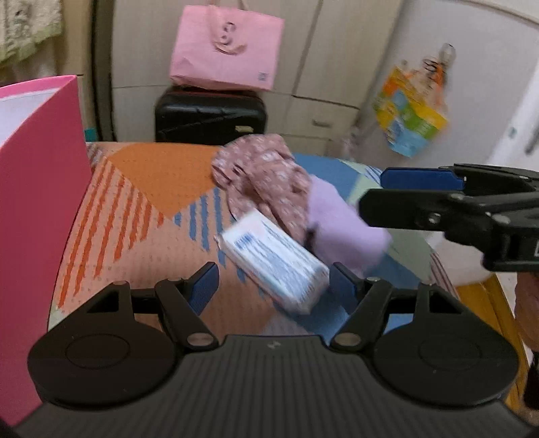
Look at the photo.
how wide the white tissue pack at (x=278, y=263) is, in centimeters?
Roughly 4.3 centimeters.
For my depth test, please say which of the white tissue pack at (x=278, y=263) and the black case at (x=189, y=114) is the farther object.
The black case is further away.
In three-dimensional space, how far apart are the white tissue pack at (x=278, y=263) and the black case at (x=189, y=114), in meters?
That's roughly 0.624 meters.
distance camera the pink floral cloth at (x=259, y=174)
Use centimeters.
About 18.3 centimeters from the camera.
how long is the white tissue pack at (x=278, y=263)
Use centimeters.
Estimated 8.4 centimeters.
